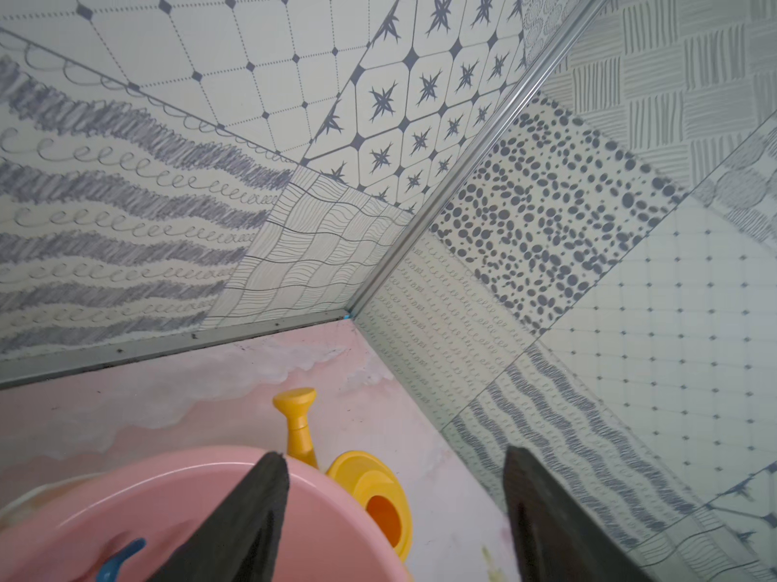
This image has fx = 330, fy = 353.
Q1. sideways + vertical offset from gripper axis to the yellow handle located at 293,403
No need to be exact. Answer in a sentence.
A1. In the gripper frame, pointing the fingers straight at the yellow handle located at 293,403 calls for a shift of 10 centimeters to the left and 15 centimeters down.

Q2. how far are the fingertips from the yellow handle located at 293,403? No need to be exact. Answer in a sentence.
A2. The gap from the gripper tips to the yellow handle located at 293,403 is around 24 centimeters.

